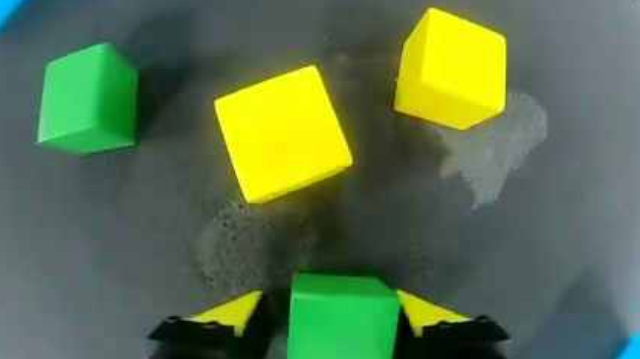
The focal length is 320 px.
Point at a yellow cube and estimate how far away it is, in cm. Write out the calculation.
Location: (280, 129)
Endpoints: (229, 155), (335, 114)
Size in pixels = √((335 − 229)² + (155 − 114)²) = 114 px
Physical size ≈ 2.8 cm
Depth = focal length × physical size / size in pixels = 320 × 2.8 / 114 = 7.9 cm
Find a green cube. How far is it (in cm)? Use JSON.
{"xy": [341, 316], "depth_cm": 7.9}
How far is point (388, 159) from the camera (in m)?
0.11
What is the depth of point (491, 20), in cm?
12.0
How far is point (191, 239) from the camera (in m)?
0.10
